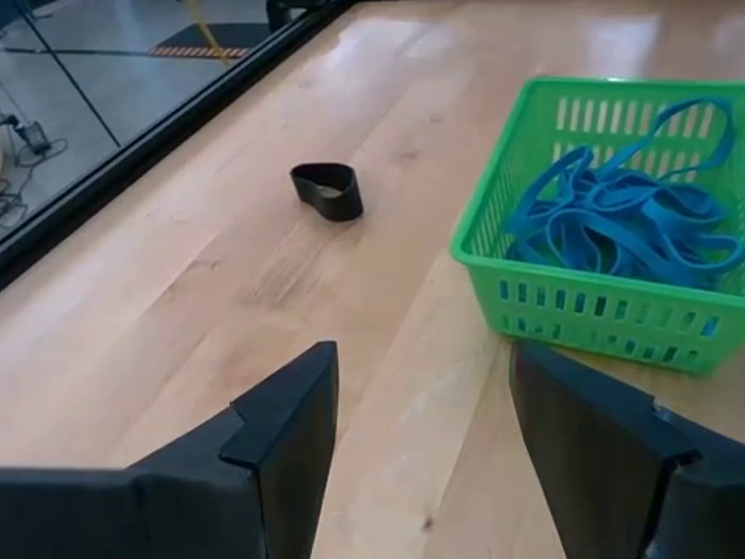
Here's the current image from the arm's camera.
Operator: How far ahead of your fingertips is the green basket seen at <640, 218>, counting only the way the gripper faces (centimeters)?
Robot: 11.9 cm or so.
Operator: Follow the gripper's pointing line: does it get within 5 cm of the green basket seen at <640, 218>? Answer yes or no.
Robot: No.
